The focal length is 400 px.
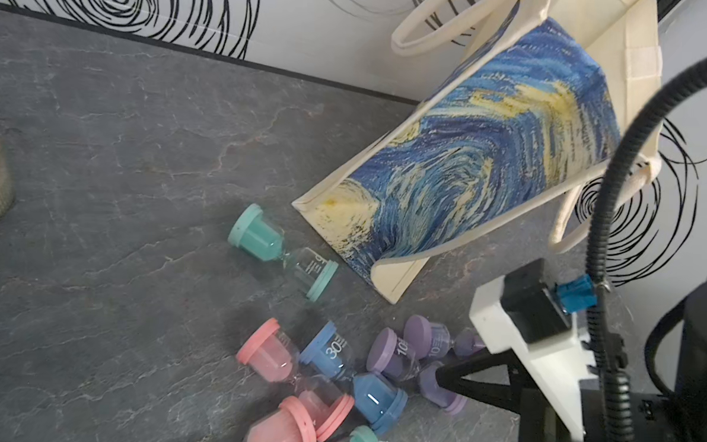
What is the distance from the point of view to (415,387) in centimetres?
40.1

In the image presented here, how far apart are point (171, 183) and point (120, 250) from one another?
0.273 feet

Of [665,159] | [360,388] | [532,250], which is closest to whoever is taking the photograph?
[360,388]

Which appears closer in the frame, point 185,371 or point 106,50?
point 185,371

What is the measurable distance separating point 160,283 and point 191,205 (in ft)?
0.28

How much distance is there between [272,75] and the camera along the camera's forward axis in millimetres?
568

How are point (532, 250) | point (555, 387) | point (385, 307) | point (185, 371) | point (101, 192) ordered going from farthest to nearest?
point (532, 250), point (385, 307), point (101, 192), point (185, 371), point (555, 387)

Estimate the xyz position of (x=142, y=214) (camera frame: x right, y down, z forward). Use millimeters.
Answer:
(-190, -3, 388)

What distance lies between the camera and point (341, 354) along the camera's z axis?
0.35 metres

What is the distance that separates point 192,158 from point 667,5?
2.540 ft

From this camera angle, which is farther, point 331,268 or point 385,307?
point 385,307

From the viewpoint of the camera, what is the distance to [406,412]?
38.3 cm

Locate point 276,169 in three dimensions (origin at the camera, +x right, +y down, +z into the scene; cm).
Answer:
(-8.7, -5.3, 48.4)

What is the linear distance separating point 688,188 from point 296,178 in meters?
0.64

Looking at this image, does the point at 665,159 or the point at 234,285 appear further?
the point at 665,159

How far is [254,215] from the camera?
386 mm

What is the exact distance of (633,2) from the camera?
444 mm

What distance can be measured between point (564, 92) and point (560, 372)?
19.7 cm

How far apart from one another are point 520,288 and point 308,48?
51.1 cm

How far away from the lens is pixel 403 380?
38.1 cm

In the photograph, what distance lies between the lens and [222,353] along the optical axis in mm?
347

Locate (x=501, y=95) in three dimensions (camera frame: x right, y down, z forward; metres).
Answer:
(0.114, -0.088, 0.302)

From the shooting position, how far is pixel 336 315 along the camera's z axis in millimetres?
411
